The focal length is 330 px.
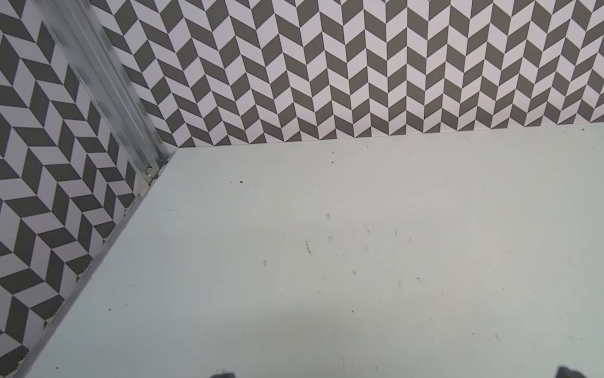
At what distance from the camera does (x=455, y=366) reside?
0.220m

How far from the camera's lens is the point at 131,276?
13.72 inches

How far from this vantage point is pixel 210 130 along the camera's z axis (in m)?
0.495

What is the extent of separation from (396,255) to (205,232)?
0.198m

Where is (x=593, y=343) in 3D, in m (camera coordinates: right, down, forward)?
(0.212, 0.106, 0.205)

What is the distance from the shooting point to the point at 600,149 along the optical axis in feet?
1.166

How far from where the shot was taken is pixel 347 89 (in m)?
0.426

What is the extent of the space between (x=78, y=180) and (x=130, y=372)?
9.75 inches

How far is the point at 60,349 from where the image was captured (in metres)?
0.309

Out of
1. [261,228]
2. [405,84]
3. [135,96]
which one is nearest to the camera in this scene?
[261,228]

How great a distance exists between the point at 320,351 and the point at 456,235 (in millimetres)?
159

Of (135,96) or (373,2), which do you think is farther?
(135,96)

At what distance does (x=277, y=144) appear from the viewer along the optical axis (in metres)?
0.471

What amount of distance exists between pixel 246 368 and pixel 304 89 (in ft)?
1.003

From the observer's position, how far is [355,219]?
34.1 centimetres

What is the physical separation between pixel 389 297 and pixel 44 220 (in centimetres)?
36.1

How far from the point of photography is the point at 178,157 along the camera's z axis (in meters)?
0.485

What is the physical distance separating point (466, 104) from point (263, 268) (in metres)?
0.322

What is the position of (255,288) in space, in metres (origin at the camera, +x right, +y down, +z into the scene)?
(-0.036, 0.081, 0.304)

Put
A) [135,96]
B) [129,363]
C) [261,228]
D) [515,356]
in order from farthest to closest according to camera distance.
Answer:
[135,96] > [261,228] > [129,363] > [515,356]

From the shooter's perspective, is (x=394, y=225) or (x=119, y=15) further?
(x=119, y=15)

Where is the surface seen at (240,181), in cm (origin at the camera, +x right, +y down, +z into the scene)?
(-6.8, -0.7, 42.5)

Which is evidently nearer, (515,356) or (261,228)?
(515,356)
